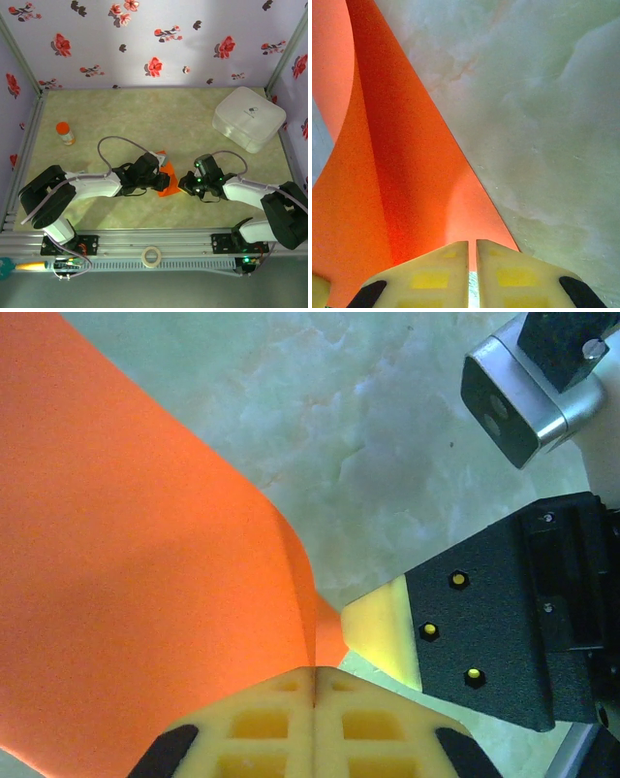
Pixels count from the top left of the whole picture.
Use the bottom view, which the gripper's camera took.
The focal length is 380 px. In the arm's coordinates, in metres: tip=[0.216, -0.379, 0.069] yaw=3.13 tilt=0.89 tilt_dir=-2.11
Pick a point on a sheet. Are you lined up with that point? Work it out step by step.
Sheet: pixel (147, 575)
Going straight down, the gripper lands at: (238, 652)
Gap right in the image ~ -0.034 m
Gap up in the image ~ 0.026 m
Image right, in the arm's axes = (cos(yaw), sin(yaw)) = (cos(3.13), sin(3.13)) = (-1.000, 0.012)
Image up, in the arm's axes = (-sin(yaw), cos(yaw)) = (-0.012, -1.000)
Move = gap right * image right + gap up * image up = -0.034 * (-1.000, 0.012) + 0.026 * (-0.012, -1.000) = (0.034, -0.026) m
New position = tip + move = (0.216, -0.379) + (0.034, -0.026) = (0.250, -0.405) m
Distance to move = sqrt(0.034**2 + (-0.026)**2) = 0.043 m
Lined up (within 0.02 m)? 0.043 >= 0.02, so no
